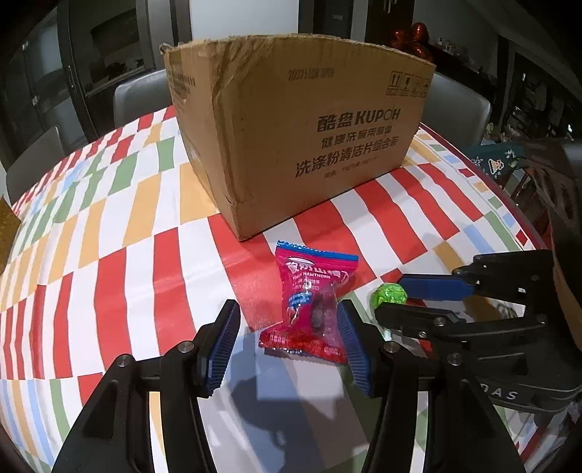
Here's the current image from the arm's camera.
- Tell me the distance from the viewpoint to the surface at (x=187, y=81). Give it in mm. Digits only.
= 99
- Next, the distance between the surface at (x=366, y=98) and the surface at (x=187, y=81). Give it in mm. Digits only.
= 125
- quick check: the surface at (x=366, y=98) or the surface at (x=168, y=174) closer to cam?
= surface at (x=366, y=98)
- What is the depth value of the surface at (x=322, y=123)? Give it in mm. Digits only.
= 132
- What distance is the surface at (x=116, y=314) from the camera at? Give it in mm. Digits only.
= 142
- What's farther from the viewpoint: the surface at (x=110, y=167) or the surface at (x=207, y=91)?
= surface at (x=110, y=167)
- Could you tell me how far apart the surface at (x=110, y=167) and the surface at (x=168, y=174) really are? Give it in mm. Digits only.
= 159
